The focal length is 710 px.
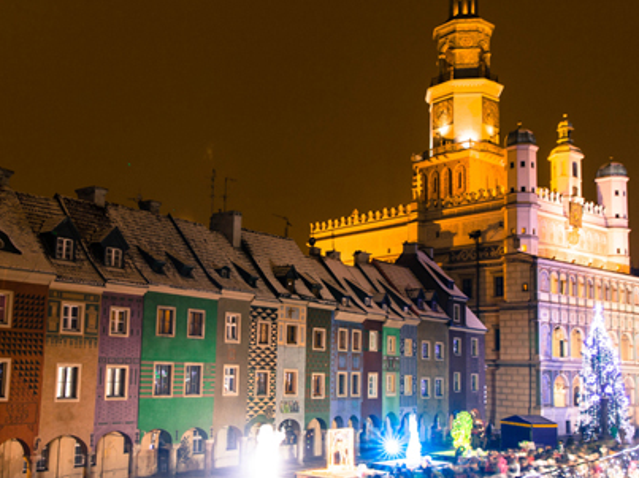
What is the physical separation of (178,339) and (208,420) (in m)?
4.43

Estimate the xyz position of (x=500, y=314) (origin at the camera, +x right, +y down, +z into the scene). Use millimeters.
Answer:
(15477, 6660, 63965)

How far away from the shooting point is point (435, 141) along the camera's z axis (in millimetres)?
81794

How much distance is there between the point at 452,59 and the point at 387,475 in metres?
61.1

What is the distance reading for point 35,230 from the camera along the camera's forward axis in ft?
96.0

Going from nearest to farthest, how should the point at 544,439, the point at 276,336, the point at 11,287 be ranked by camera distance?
1. the point at 11,287
2. the point at 276,336
3. the point at 544,439

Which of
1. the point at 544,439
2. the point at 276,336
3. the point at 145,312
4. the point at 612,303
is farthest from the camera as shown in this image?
the point at 612,303

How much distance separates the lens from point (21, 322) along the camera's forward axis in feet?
86.7

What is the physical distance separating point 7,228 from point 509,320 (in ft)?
152

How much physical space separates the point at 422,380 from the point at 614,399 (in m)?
24.5

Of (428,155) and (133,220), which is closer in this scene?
(133,220)

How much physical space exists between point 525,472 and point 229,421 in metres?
15.1

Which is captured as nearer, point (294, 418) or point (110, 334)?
point (110, 334)

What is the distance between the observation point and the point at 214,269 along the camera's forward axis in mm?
36856

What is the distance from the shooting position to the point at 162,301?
32.6 meters

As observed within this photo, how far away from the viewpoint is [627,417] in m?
68.6

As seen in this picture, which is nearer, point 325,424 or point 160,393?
point 160,393

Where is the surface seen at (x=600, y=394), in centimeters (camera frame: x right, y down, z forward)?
(2361, 1341, 6322)

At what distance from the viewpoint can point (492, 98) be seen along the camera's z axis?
81174 mm

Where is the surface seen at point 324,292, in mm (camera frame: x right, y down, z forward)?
(196, 3212, 42708)

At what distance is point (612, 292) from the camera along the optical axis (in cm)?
7237

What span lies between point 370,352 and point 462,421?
6.82 meters

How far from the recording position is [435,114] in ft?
272
